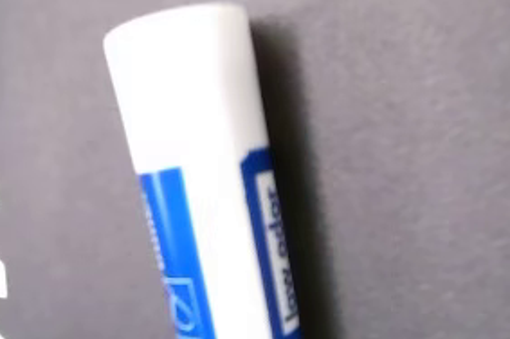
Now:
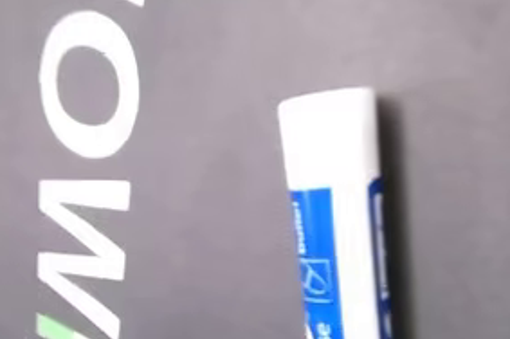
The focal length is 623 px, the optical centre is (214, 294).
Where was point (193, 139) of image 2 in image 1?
[50, 110]
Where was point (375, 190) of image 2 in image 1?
[256, 168]
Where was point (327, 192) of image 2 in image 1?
[176, 173]
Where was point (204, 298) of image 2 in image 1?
[93, 322]
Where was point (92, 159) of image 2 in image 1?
out of view
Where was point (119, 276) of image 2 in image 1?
[4, 294]
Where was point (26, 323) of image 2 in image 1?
out of view
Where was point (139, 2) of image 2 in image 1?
out of view
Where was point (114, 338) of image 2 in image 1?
out of view
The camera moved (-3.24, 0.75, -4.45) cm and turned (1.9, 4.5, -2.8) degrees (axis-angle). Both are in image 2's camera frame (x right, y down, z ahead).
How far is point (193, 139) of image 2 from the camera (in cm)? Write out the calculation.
In image 1: (50, 110)
Lens distortion: small
With the camera's turn undone = (50, 110) rotated by (-1.9, -4.5, 2.8) degrees = (7, 119)
Shift in x = 7 - 193 = -186 px
Pixels from centre = 7 - 214 = -207 px
Depth = (focal length * move right - pixels from centre * move ahead) / shift = (623 * (-3.24) - (-207) * (-4.45)) / (-186) = (-2018.52 - 921.15) / (-186) = -2939.67 / (-186) = 15.8 cm
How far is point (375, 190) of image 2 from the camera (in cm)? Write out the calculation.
In image 1: (256, 168)
Lens distortion: small
With the camera's turn undone = (256, 168) rotated by (-1.9, -4.5, 2.8) degrees = (212, 191)
Shift in x = 212 - 375 = -163 px
Pixels from centre = 212 - 214 = -2 px
Depth = (focal length * move right - pixels from centre * move ahead) / shift = (623 * (-3.24) - (-2) * (-4.45)) / (-163) = (-2018.52 - 8.9) / (-163) = -2027.42 / (-163) = 12.4 cm
